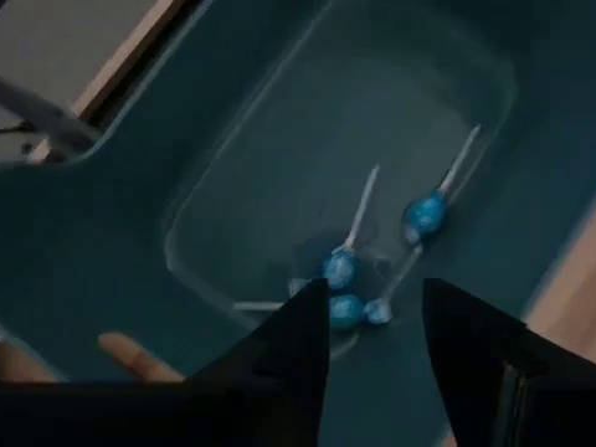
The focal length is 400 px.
- How far back from the lens is the surface at (176, 245) (millimeters)? Spell it out.
- Two hundred fifty-nine millimetres
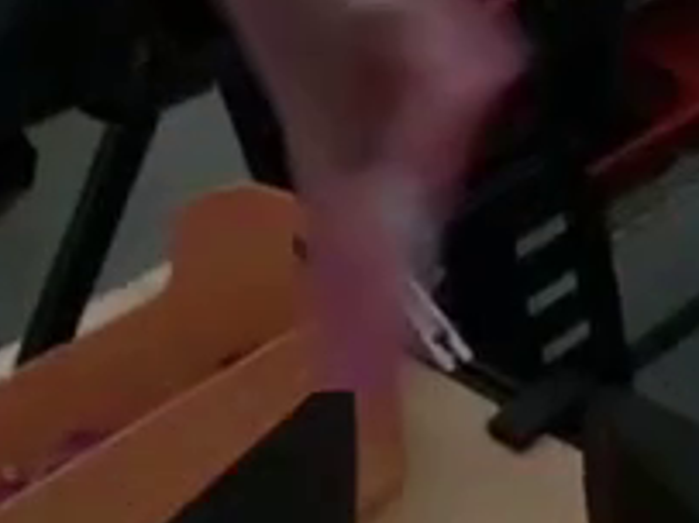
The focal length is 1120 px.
- How far back from the lens is the surface at (115, 363) (millimeters)? Spell it out.
- Five hundred ninety-three millimetres
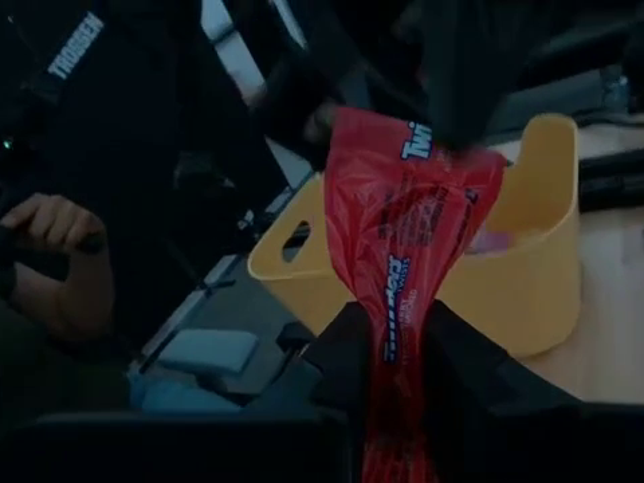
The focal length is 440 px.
- How far back from the lens is the surface at (22, 399) (millimeters)? Spell it out.
- Six hundred twelve millimetres
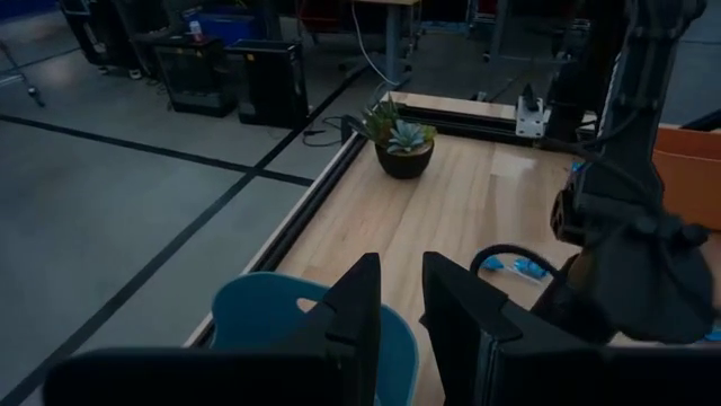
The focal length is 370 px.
- How far back from the lens is the surface at (652, 95) (millimeters)? Spell it out.
- Two hundred ninety-nine millimetres
